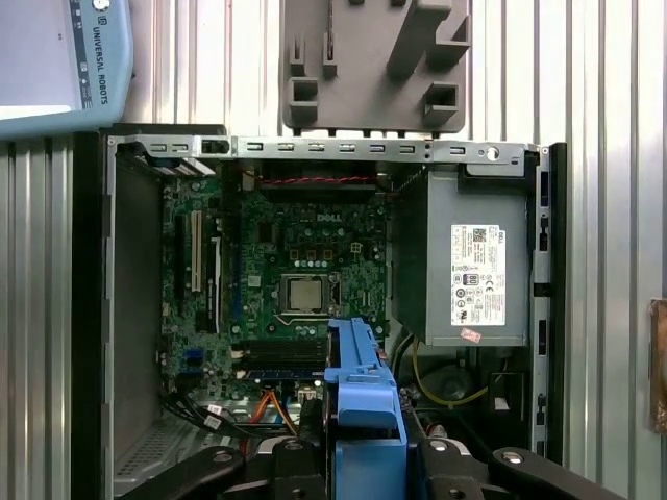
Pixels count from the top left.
Give the depth of the spot at [43, 330] relative to the camera.
=> 18.0 inches
Let me know the depth of the spot at [245, 136].
=> 11.6 inches
Guess how far the spot at [604, 235] is from the lens.
=> 18.9 inches
I need the actual distance from the spot at [173, 78] to the spot at [132, 94], not the on-screen one.
=> 1.9 inches
Estimate the real-world distance between the spot at [604, 235] and the spot at [55, 35].
=> 25.3 inches
